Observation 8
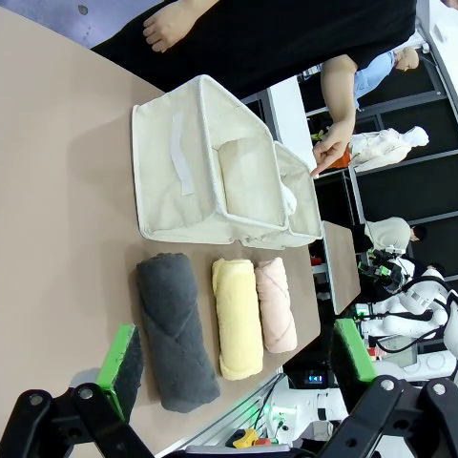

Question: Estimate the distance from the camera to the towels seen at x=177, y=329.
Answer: ~42.0 cm

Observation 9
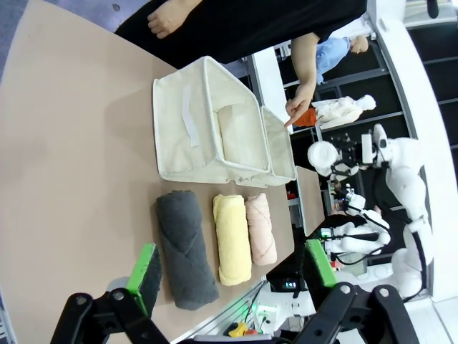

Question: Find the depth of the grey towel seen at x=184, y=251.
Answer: ~41.5 cm

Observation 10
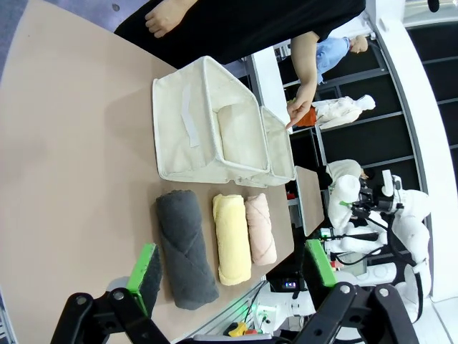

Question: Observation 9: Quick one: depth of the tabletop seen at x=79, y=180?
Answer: ~32.7 cm

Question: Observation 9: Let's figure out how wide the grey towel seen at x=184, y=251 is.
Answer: ~7.4 cm

